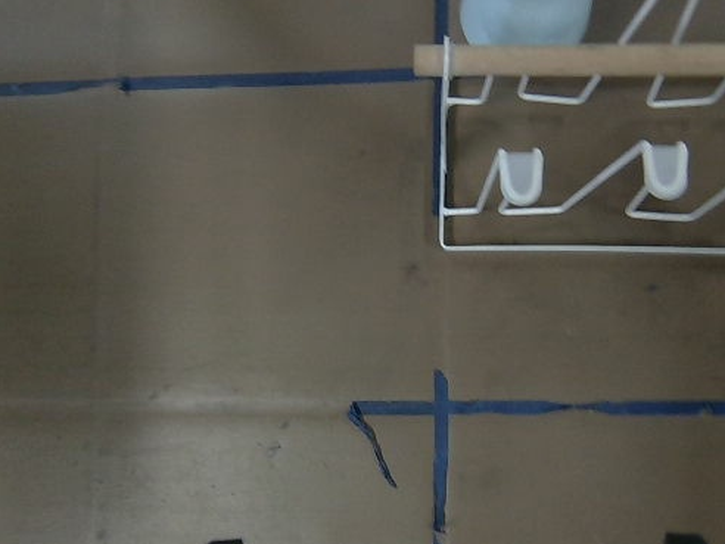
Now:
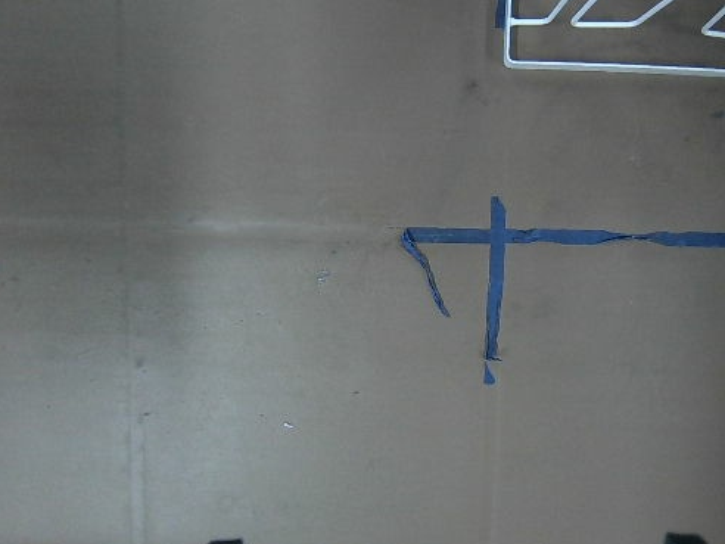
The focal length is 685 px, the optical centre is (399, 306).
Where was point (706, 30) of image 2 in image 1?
[631, 211]
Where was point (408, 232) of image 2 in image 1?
[355, 405]
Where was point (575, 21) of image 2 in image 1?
[502, 209]
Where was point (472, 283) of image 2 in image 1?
[418, 455]
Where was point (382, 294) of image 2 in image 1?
[331, 466]
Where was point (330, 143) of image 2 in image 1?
[282, 323]
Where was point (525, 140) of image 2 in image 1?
[464, 317]
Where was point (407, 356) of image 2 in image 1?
[357, 528]
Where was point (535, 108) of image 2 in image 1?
[472, 286]
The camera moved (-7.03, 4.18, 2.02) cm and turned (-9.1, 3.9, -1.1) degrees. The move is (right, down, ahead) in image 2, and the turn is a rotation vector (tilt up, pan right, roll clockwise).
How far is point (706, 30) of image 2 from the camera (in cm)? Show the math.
In image 1: (631, 211)
Lens distortion: small
Corrected for the turn = (631, 211) rotated by (9.1, -3.9, 1.1) degrees = (590, 104)
Shift in x = 590 - 706 = -116 px
Pixels from centre = 590 - 399 = 191 px
Depth = (focal length * move right - pixels from centre * move ahead) / shift = (685 * (-7.03) - 191 * 2.02) / (-116) = (-4815.55 - 385.82) / (-116) = -5201.37 / (-116) = 44.8 cm
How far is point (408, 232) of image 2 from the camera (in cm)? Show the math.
In image 1: (355, 405)
Lens distortion: small
Corrected for the turn = (355, 405) rotated by (9.1, -3.9, 1.1) degrees = (308, 294)
Shift in x = 308 - 408 = -100 px
Pixels from centre = 308 - 399 = -91 px
Depth = (focal length * move right - pixels from centre * move ahead) / shift = (685 * (-7.03) - (-91) * 2.02) / (-100) = (-4815.55 - (-183.82)) / (-100) = -4631.73 / (-100) = 46.3 cm
